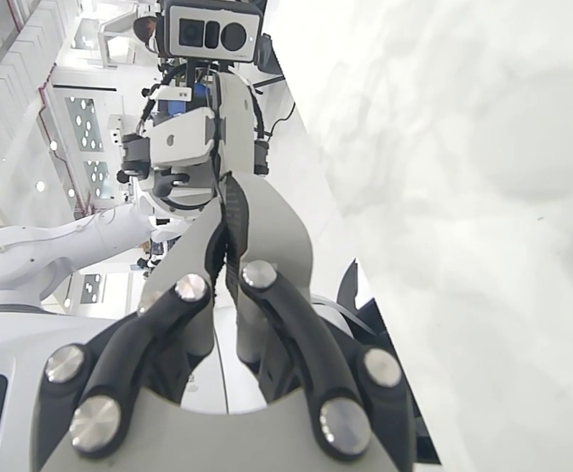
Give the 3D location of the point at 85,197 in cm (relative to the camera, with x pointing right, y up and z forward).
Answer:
(-359.3, 71.1, 525.2)

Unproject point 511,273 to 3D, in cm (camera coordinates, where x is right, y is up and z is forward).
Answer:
(10.9, -1.6, 18.5)

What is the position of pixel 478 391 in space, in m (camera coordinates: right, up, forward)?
(0.101, -0.082, 0.206)

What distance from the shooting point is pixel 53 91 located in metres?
4.45

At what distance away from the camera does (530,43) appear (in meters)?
0.17

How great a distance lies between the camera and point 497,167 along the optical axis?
0.19 m

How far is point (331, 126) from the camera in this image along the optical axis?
1.107 feet

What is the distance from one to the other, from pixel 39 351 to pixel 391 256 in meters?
0.42

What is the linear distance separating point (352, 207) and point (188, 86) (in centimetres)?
17.7

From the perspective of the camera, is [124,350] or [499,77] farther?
[499,77]

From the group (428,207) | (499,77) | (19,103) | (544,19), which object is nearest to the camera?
(544,19)

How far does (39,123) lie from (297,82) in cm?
588.8

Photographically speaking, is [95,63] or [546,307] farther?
[95,63]

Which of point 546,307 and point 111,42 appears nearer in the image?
point 546,307

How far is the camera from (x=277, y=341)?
0.273 feet

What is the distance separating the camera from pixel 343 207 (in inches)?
12.73

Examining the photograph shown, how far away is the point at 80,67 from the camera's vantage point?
4456mm

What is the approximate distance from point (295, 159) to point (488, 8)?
2208 millimetres

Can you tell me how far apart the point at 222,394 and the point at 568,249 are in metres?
0.37

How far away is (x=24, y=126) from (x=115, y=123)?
134.6 centimetres

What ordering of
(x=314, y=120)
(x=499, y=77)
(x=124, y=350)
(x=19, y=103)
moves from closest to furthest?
(x=124, y=350) → (x=499, y=77) → (x=314, y=120) → (x=19, y=103)

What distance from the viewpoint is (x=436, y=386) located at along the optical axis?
23.2 cm

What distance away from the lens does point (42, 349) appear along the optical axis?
0.37m
